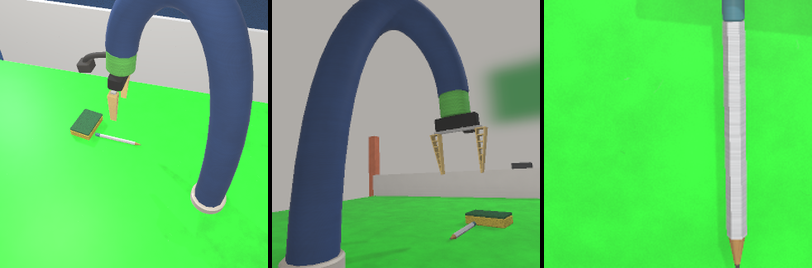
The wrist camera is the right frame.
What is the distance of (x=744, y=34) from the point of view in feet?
0.742

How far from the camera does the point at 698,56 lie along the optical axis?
9.40 inches

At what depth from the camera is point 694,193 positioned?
0.860 ft

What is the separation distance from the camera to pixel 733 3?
21.8 centimetres
